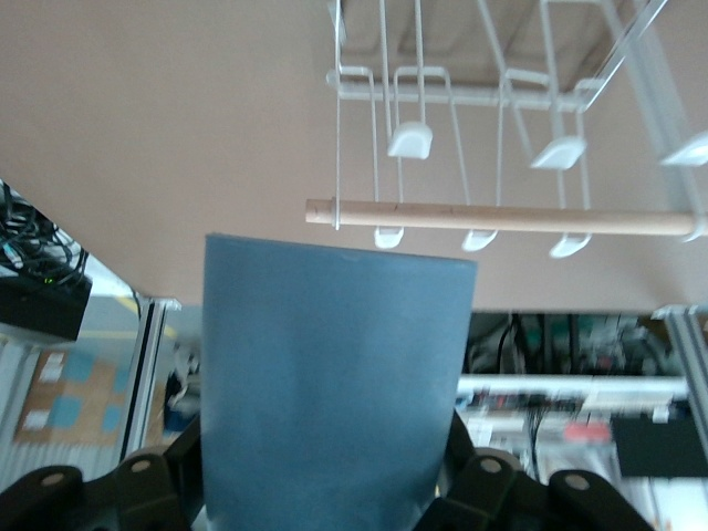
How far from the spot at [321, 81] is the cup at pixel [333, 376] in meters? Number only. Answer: 0.332
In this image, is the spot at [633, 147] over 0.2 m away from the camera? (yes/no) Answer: Yes
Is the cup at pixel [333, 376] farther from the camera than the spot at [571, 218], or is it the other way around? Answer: spot at [571, 218]
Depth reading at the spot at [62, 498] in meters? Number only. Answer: 0.097
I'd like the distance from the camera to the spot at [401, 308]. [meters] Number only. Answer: 0.105
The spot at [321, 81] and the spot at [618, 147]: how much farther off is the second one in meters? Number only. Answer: 0.076
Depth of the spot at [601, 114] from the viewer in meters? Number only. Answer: 0.410
